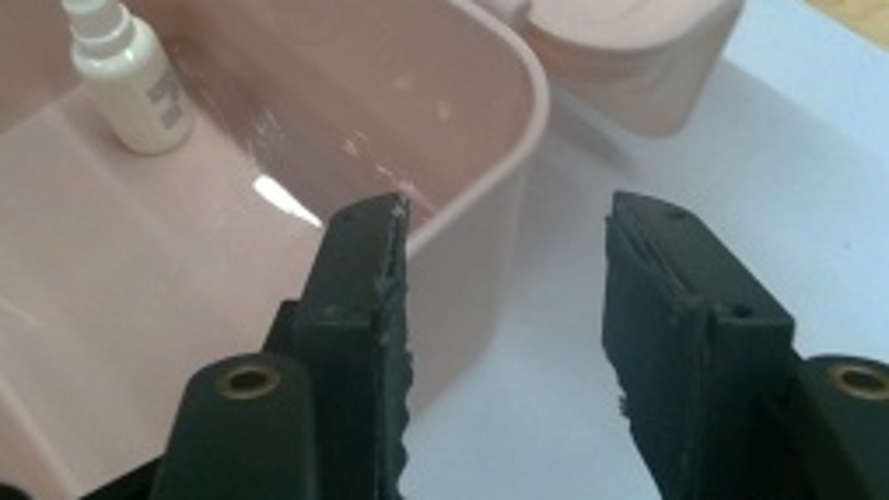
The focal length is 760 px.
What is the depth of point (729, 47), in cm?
33.6
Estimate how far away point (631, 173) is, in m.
0.301
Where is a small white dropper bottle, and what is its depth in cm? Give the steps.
Location: (127, 64)
Opposite edges: (80, 78), (154, 38)
Apparent size = √((154 - 80)² + (78 - 38)²) = 84 px
True size ≈ 2.9 cm
Distance from the camera = focal length × true size / apparent size = 760 × 2.9 / 84 = 26.2 cm
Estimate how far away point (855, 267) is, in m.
0.279
